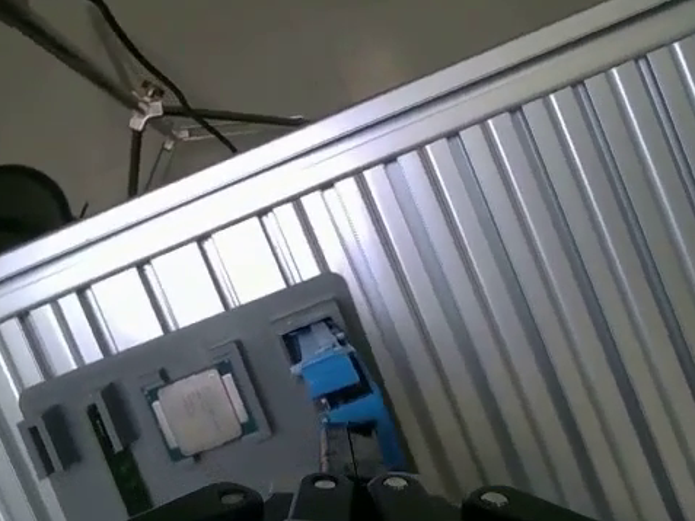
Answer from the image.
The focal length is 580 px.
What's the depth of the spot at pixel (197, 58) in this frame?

1127 mm

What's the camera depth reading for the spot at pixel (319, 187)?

343 mm

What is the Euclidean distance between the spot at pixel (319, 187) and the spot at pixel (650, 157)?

197 mm

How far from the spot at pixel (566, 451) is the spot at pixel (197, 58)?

1024 mm

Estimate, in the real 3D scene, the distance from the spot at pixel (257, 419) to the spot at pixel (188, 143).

863 mm

